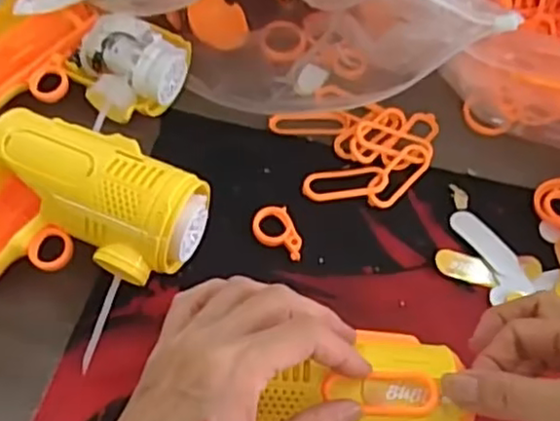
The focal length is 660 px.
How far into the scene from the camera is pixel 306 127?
17.74 inches

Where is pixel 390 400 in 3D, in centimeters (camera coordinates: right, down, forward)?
(5.1, 8.8, 30.6)

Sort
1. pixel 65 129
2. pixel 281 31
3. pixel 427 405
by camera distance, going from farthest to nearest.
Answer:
1. pixel 281 31
2. pixel 65 129
3. pixel 427 405

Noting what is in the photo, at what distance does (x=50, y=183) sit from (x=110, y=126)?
0.08 m

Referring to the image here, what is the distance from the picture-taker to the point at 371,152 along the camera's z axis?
43.8 cm

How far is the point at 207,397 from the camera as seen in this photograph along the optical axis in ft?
0.84

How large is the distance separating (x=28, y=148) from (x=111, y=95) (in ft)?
0.24

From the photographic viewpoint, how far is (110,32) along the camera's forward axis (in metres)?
0.43

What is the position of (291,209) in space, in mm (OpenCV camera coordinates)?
(7, -1, 417)

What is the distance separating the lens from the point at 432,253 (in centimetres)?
40.8

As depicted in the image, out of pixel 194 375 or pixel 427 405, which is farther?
pixel 427 405

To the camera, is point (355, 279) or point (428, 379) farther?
point (355, 279)

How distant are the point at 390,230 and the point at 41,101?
9.32 inches

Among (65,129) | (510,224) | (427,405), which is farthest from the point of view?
(510,224)

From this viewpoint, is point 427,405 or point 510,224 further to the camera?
point 510,224

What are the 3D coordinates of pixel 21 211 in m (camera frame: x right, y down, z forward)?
(-0.151, 0.001, 0.389)

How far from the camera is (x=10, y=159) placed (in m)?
0.36

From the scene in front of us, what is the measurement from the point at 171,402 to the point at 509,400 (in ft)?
0.47

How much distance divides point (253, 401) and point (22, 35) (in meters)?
0.31

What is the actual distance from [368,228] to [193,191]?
0.12 m

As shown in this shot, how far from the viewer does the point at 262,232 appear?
1.327 ft

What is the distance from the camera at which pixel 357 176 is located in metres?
0.42

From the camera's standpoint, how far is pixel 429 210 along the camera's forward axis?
0.42m
